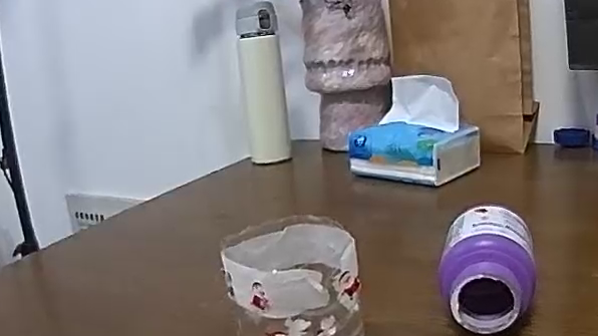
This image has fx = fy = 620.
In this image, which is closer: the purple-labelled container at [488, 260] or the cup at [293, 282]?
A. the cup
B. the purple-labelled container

A

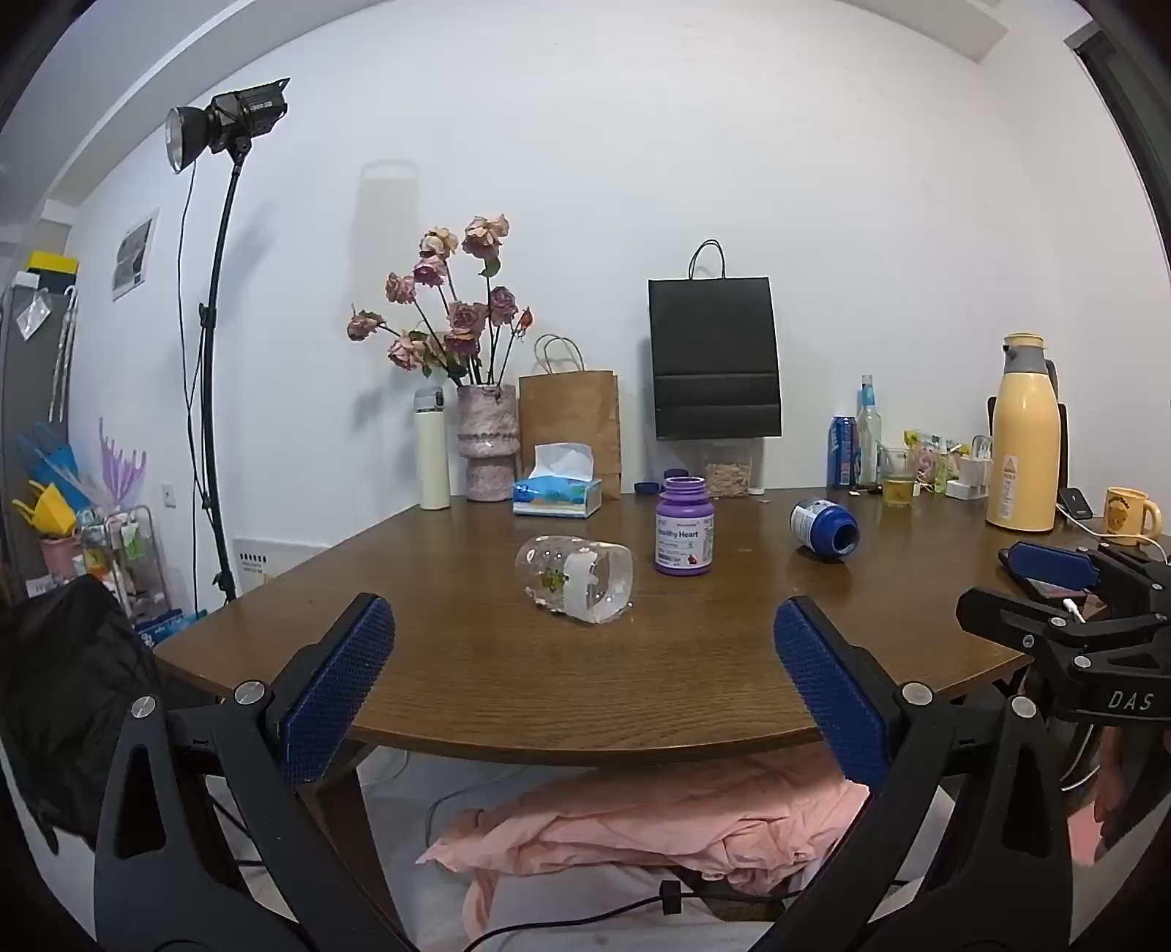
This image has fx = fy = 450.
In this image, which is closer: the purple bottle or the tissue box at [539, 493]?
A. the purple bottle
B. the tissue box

A

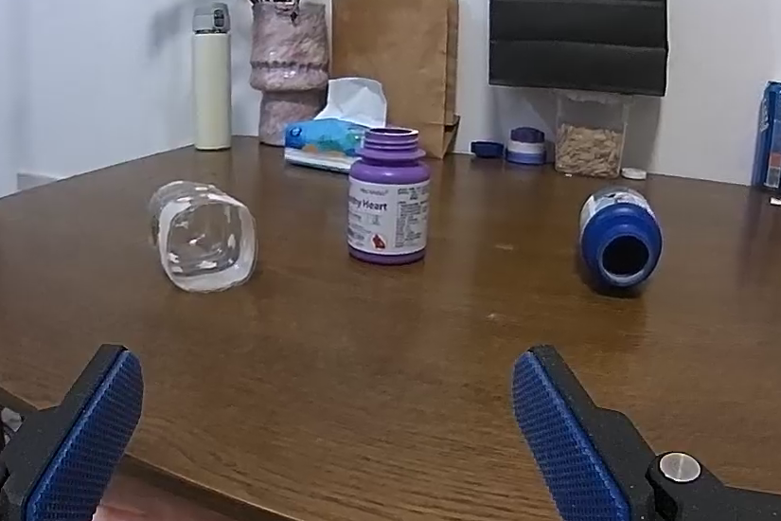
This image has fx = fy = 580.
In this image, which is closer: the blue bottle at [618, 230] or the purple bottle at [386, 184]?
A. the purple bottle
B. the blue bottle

B

